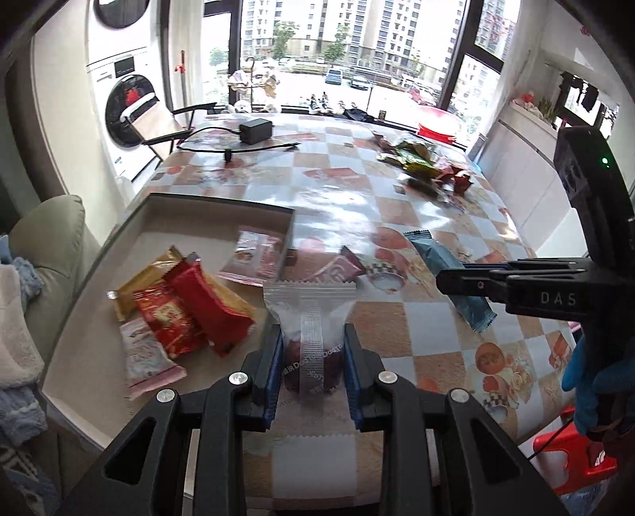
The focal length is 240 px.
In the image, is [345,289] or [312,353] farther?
[345,289]

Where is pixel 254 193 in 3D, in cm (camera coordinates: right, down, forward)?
(-8.1, -11.1, 33.1)

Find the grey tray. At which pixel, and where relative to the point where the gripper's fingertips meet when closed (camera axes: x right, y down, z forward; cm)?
[214,200], offset (-11.6, -12.0, 13.8)

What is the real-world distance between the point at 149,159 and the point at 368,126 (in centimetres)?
148.5

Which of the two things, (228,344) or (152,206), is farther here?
(152,206)

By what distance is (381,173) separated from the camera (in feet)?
1.348

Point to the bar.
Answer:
(432,253)

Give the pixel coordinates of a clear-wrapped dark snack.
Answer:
(310, 337)

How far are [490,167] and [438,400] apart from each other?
2237 millimetres

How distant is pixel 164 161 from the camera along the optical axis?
37.7 centimetres

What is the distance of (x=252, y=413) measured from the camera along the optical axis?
6.5 cm

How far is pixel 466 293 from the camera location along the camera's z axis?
0.152 meters

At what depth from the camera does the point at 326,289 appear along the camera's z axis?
129 millimetres

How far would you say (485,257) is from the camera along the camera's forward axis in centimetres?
31.2

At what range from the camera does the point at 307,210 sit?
1.050 feet

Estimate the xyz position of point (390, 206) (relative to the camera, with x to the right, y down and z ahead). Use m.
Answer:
(0.120, -0.099, 0.349)

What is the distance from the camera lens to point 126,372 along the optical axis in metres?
0.159

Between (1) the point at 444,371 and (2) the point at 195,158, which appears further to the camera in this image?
(2) the point at 195,158

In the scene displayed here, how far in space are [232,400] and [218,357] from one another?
0.135 metres

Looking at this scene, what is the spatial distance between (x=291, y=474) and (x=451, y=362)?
185 millimetres

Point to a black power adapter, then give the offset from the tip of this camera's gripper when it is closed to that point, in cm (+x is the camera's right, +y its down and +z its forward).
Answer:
(256, 131), offset (-11.0, -31.3, 28.9)
